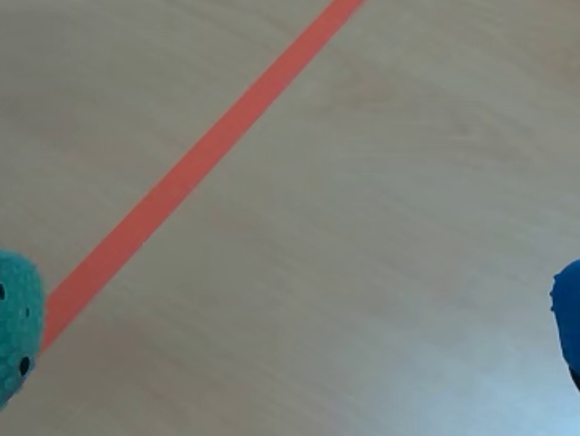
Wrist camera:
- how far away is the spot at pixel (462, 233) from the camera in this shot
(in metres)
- 0.363 meters.
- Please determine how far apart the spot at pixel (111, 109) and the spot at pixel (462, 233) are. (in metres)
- 0.235 meters.
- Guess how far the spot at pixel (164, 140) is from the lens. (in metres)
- 0.403 meters.
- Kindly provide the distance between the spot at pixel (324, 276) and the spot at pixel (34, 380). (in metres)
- 0.154 meters.
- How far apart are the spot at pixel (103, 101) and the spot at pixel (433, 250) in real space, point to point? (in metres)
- 0.232 meters.
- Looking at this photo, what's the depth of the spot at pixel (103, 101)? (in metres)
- 0.423 meters.
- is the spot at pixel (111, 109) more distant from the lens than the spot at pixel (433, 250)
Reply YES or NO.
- YES.
